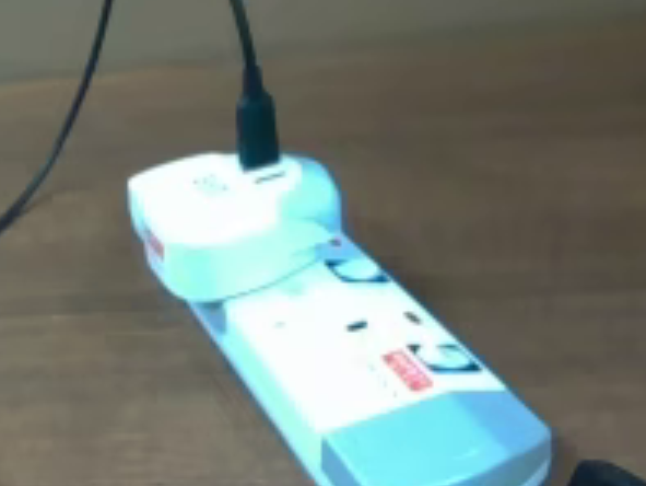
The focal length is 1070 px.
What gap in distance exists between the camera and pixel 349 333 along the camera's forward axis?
0.37 meters

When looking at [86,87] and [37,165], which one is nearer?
[37,165]

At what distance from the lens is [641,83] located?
57.1cm

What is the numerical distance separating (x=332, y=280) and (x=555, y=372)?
0.08m

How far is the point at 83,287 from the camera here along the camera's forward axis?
1.417ft

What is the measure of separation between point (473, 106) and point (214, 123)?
0.414ft

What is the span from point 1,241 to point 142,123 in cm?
12.1

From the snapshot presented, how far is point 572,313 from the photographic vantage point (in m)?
0.42

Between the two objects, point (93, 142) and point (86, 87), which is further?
point (86, 87)

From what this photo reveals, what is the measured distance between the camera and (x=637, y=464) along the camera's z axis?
0.36m

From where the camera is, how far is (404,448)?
323 mm

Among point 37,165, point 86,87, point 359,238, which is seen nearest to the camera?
point 359,238

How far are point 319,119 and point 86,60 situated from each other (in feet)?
0.51

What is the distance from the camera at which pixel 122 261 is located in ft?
1.47

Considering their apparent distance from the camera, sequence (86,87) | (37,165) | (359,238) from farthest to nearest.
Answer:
(86,87) > (37,165) > (359,238)

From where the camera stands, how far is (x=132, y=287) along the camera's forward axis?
1.416 feet

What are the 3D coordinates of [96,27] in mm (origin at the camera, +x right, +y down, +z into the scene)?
(-129, -124, 600)

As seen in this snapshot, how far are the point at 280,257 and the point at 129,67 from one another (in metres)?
0.27

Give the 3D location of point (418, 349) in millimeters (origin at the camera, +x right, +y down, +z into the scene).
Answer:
(27, 33, 360)

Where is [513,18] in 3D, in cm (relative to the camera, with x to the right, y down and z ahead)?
(10.4, -12.9, 64.3)

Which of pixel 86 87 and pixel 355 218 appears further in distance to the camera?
pixel 86 87

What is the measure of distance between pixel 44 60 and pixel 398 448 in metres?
0.37

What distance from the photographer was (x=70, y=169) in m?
0.51
